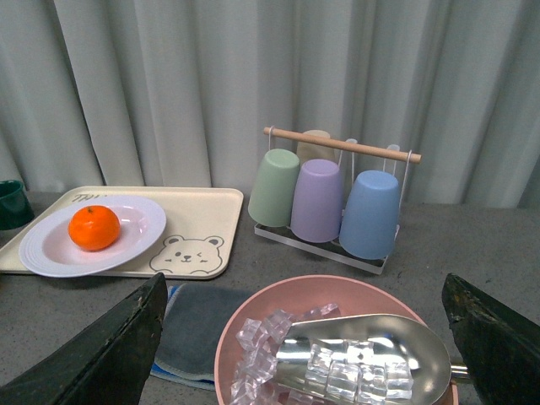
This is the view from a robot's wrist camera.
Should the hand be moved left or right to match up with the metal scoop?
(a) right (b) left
(a) right
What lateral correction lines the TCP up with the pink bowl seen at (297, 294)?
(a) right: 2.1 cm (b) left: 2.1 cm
(a) right: 2.1 cm
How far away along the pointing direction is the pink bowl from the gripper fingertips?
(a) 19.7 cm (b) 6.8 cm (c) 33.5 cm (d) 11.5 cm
(a) 19.7 cm
